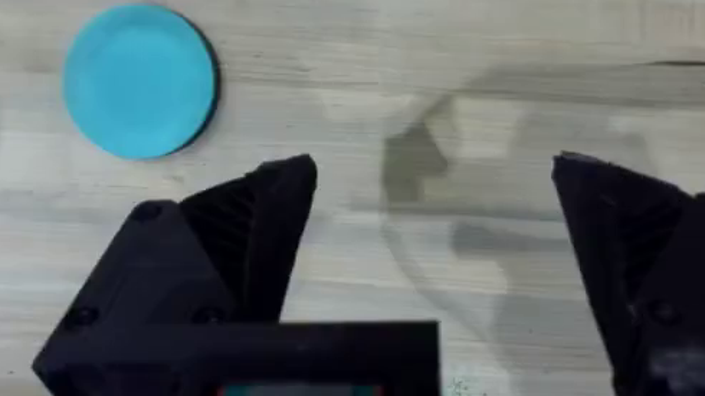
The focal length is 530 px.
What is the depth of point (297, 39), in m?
0.39
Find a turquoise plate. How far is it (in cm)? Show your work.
Position in the image: (141, 78)
Opposite edges: (62, 81), (219, 81)
Size in the image = 219 − 62 = 157 px
Real size ≈ 12.0 cm
Depth = focal length × real size ÷ size in the image = 530 × 12.0 ÷ 157 = 40.5 cm
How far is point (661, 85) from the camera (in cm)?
37.9
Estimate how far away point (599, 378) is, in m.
0.39
